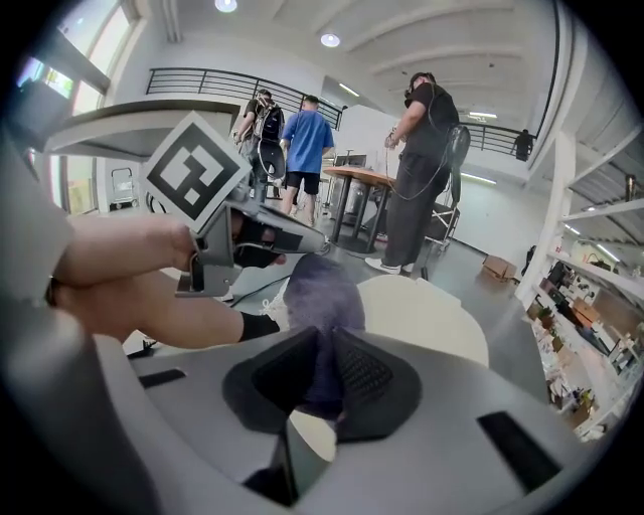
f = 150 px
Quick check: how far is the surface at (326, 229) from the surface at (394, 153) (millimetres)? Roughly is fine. approx. 2826 mm
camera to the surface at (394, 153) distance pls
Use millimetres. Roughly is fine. approx. 3094 mm
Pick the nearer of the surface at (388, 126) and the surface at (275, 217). the surface at (275, 217)
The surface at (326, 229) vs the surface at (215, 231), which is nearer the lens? the surface at (215, 231)
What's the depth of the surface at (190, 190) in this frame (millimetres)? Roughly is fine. approx. 85 mm
